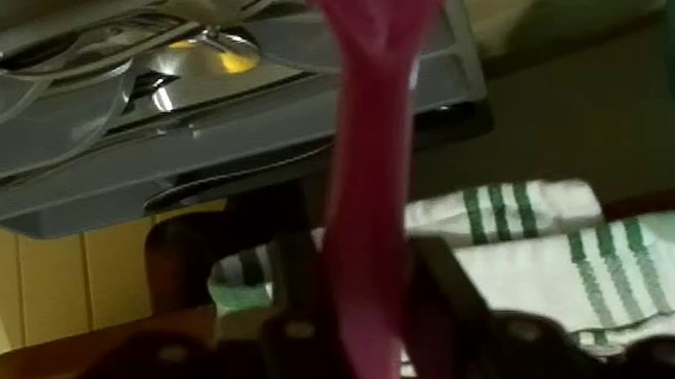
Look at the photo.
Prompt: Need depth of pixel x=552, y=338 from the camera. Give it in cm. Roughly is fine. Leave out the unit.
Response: 13

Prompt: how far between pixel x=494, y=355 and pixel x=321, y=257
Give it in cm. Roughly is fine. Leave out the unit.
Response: 4

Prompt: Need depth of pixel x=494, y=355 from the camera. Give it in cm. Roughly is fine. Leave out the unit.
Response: 13

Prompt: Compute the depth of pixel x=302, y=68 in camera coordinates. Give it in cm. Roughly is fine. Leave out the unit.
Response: 42

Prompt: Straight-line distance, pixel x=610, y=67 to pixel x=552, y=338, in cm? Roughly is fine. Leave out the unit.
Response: 45

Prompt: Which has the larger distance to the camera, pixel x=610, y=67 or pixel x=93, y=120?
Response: pixel x=610, y=67

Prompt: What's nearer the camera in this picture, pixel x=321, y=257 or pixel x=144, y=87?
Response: pixel x=321, y=257

